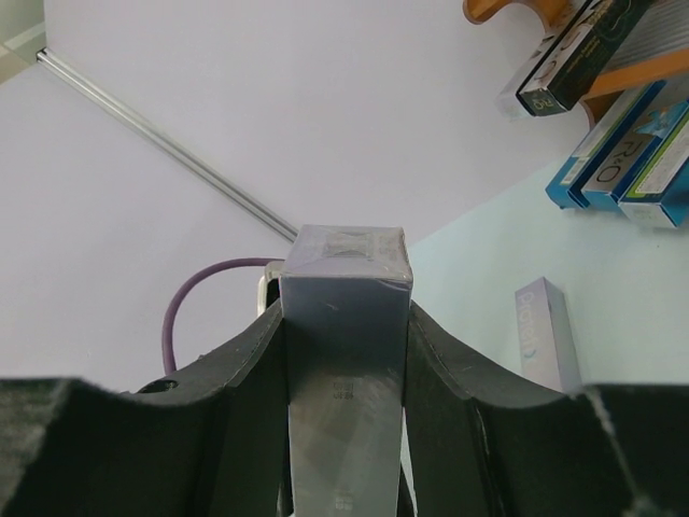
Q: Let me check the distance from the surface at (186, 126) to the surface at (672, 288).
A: 934mm
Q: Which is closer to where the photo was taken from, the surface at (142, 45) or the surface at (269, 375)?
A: the surface at (269, 375)
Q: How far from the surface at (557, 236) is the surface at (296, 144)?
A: 542mm
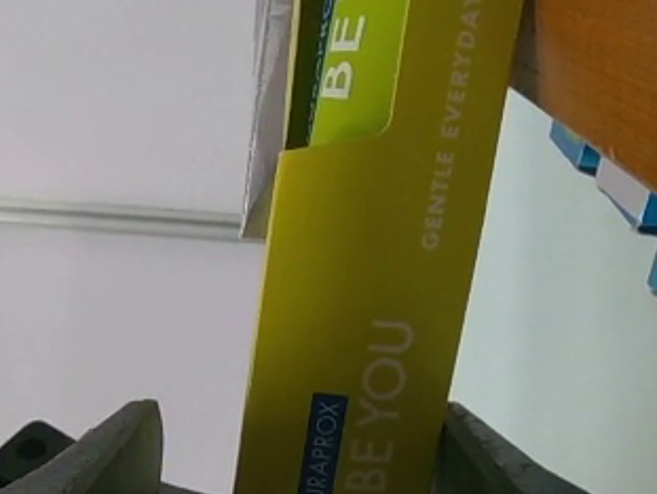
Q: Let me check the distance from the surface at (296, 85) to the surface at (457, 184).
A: 32mm
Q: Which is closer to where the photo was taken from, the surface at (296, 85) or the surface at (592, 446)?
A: the surface at (296, 85)
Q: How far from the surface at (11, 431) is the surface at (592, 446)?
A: 757mm
